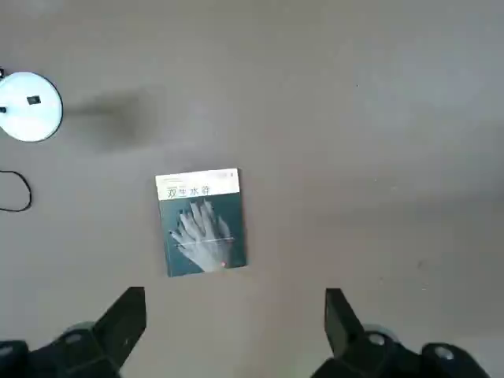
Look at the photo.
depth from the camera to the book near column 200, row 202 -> 621 mm
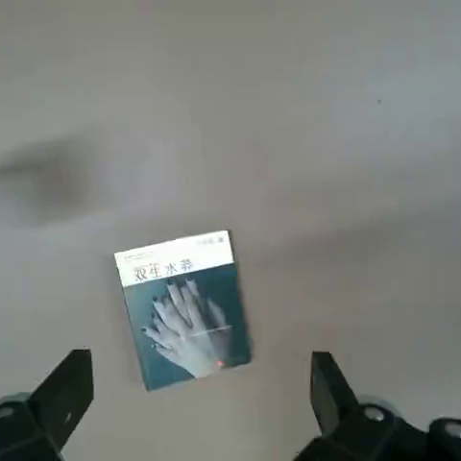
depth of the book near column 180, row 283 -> 542 mm
